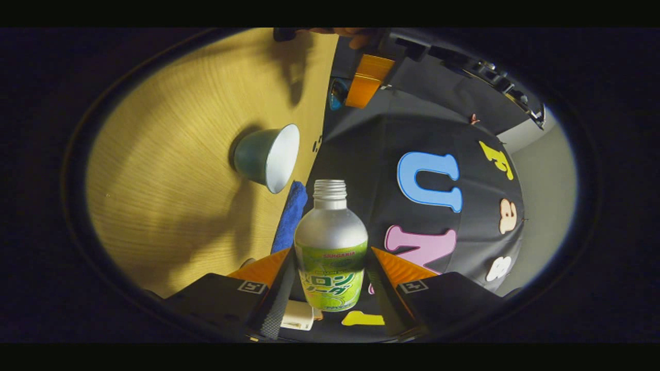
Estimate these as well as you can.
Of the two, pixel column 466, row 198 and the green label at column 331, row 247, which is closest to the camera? The green label at column 331, row 247, I think.
